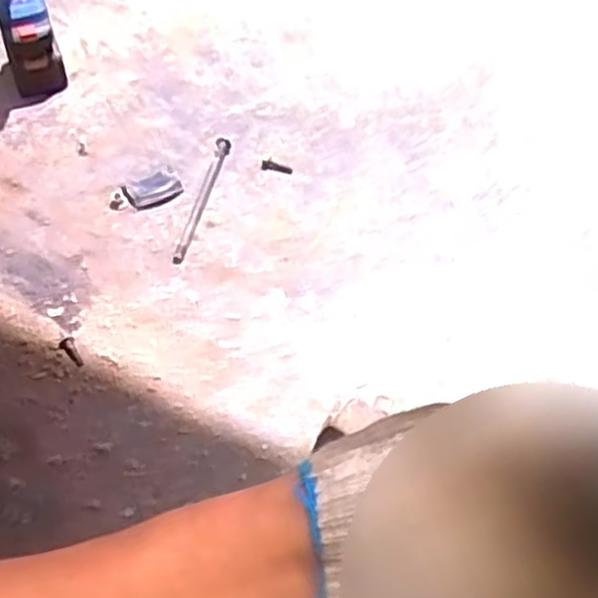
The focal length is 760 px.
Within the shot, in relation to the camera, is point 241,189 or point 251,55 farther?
point 251,55

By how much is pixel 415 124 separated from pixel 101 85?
0.479 m

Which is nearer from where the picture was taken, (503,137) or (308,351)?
(308,351)

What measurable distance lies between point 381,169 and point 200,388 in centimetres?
43.5

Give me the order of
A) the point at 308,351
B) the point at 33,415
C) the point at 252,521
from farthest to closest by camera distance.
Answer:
1. the point at 308,351
2. the point at 33,415
3. the point at 252,521

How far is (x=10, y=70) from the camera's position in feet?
3.850

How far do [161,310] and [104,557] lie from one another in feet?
2.100

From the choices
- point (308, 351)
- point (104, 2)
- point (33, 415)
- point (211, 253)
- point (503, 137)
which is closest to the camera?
point (33, 415)

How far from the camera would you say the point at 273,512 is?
0.876 feet

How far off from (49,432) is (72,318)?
161 mm

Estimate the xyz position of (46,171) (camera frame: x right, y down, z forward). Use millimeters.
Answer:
(-358, -178, 1082)

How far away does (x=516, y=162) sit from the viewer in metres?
1.117

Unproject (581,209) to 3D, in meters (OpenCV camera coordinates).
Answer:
(0.379, -0.116, 1.067)

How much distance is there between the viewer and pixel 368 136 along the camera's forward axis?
3.778 feet

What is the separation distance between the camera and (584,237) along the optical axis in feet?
3.381

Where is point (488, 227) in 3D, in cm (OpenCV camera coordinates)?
(24.7, -9.1, 102.6)

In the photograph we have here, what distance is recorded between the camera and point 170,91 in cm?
116.8

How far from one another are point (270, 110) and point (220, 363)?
460 mm

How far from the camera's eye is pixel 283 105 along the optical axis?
3.836 feet

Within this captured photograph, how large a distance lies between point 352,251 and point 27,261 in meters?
0.407

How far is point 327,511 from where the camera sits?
25.6cm

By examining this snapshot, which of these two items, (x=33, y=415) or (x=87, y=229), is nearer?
(x=33, y=415)

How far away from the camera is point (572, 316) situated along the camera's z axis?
0.931 meters
